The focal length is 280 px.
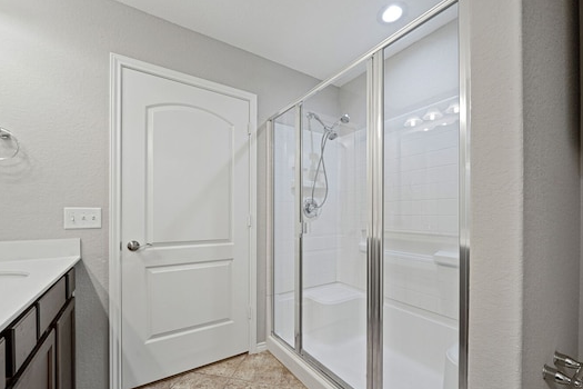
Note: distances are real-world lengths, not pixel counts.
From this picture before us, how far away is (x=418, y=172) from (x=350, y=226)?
0.55 meters

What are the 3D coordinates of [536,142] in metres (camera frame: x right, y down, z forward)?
(0.66, -0.14, 0.76)

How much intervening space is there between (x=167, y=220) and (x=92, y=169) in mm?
516

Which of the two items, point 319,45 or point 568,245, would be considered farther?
point 319,45

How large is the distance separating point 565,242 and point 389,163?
0.75 metres

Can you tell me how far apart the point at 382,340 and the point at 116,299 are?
1.56 m

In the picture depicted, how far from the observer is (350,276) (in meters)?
1.96

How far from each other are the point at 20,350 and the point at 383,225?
1.43 metres

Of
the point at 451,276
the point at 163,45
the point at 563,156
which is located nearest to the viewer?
the point at 563,156

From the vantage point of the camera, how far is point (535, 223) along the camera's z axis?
744mm

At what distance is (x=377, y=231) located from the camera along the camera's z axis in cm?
141

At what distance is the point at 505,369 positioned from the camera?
0.70 meters

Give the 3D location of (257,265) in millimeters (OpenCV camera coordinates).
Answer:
(-282, 582, 2220)

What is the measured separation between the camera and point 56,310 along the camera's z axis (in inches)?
44.3

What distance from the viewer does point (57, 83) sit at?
1.55m

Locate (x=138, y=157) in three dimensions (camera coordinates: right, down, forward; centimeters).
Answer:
(-98, -23, 176)

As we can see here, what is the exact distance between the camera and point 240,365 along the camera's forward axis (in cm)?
198

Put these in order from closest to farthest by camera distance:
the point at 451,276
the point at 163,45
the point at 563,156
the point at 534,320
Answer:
the point at 534,320, the point at 563,156, the point at 451,276, the point at 163,45

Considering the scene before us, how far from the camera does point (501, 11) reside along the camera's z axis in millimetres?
749

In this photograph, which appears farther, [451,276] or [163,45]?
[163,45]

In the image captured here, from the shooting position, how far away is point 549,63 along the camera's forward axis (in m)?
0.83

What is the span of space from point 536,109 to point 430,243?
941 mm

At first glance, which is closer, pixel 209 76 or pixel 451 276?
pixel 451 276
